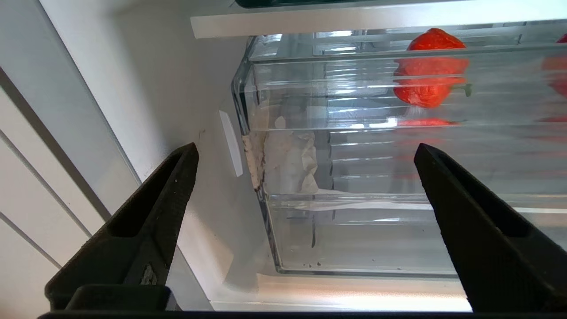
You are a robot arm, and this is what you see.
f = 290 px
> What depth would a depth sensor at the camera report for point (146, 127)? Report lengths in mm.
111 mm
> Give me the range from the camera to point (22, 287). Report lengths in mm.
239 mm
> How far would I have to move to get from point (114, 81) to point (159, 160) in a straight line? Report lengths in mm.
34 mm
> How much distance separates the camera from point (228, 286)? Report lengths in mm.
192 mm
> Please report the distance between the lens and point (114, 81). Report lengths in mm.
102 mm
> camera to point (138, 57) distance pls
Report lengths in mm.
104 mm
> What is the distance between the camera and point (159, 160)? Report lengths in mm.
119 mm
> depth of point (153, 124)
Report lengths in mm.
112 mm
